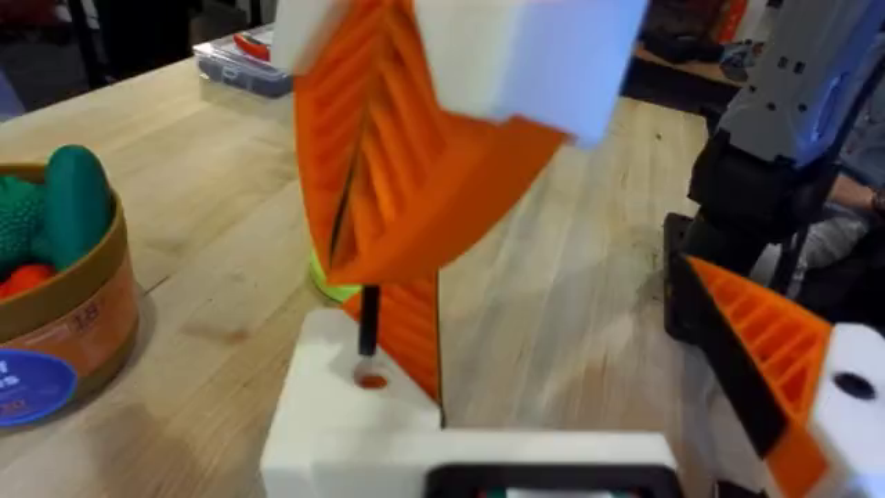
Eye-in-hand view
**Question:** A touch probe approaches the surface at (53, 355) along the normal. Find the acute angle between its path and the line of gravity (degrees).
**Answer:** 84 deg

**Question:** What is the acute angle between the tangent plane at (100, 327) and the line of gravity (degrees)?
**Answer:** 6 deg

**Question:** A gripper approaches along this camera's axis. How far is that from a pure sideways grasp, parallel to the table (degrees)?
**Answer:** 37 deg

